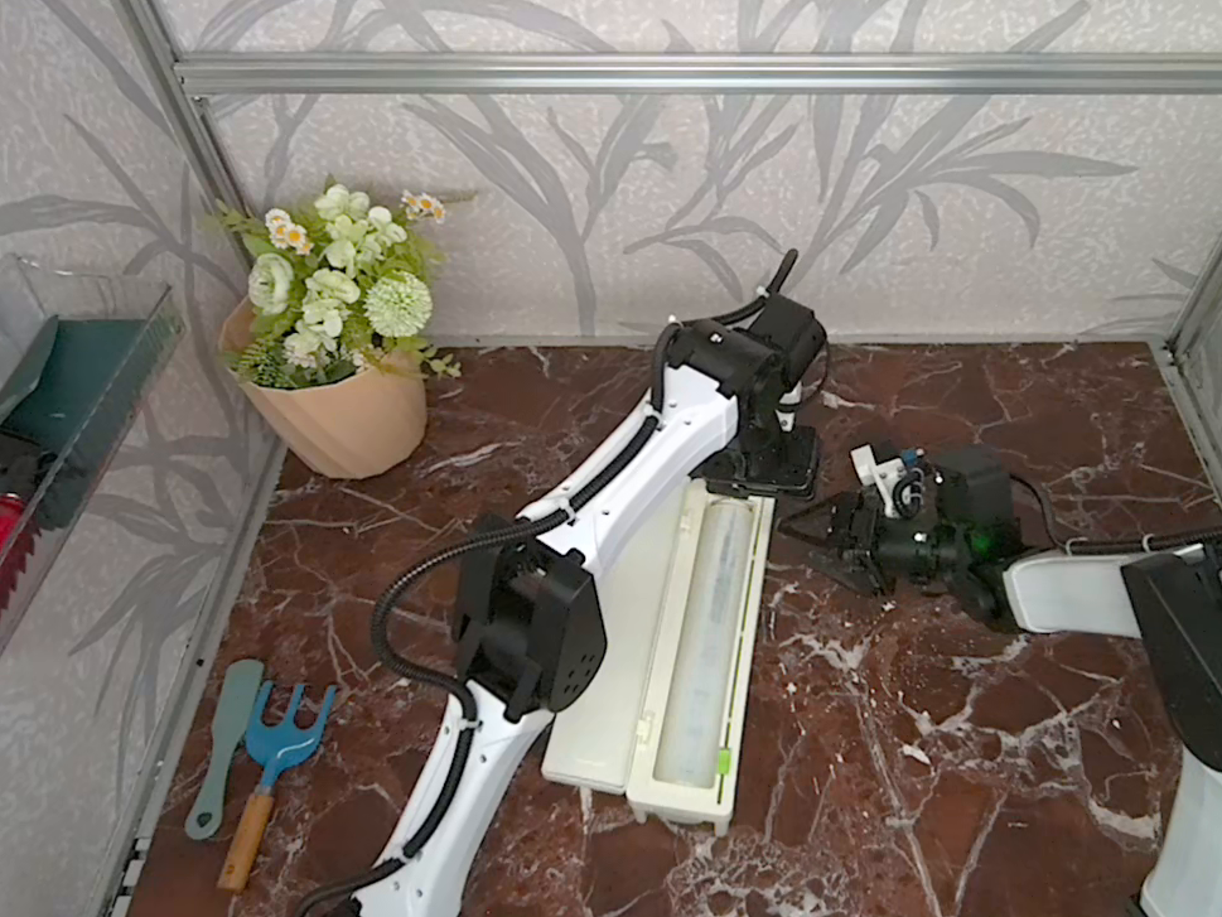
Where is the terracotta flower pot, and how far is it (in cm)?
(382, 413), 96.5 cm
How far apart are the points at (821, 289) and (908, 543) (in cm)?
46.3
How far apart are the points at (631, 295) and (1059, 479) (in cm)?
58.3
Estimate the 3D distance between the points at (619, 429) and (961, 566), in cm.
33.7
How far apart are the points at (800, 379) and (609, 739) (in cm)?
35.5
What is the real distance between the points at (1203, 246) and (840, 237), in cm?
45.7
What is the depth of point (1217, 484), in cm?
111.5
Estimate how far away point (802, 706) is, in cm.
92.1
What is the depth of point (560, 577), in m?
0.578
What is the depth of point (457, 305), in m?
1.228
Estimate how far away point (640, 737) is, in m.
0.818
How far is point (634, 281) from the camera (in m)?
1.197
